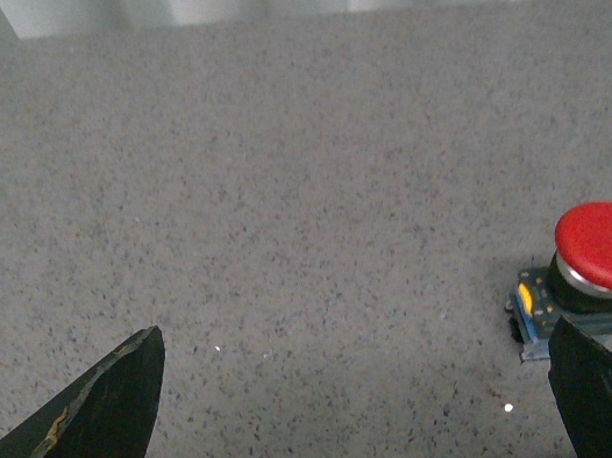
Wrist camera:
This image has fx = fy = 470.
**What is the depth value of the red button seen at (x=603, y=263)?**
The camera is 15.6 cm from the red button seen at (x=603, y=263).

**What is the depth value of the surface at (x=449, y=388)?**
The camera is 20.7 cm from the surface at (x=449, y=388).

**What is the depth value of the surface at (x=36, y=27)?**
The camera is 44.3 cm from the surface at (x=36, y=27).

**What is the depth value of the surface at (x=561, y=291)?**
The camera is 18.0 cm from the surface at (x=561, y=291).

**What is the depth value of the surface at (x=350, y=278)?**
The camera is 24.8 cm from the surface at (x=350, y=278).

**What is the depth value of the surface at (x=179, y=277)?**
The camera is 25.7 cm from the surface at (x=179, y=277).

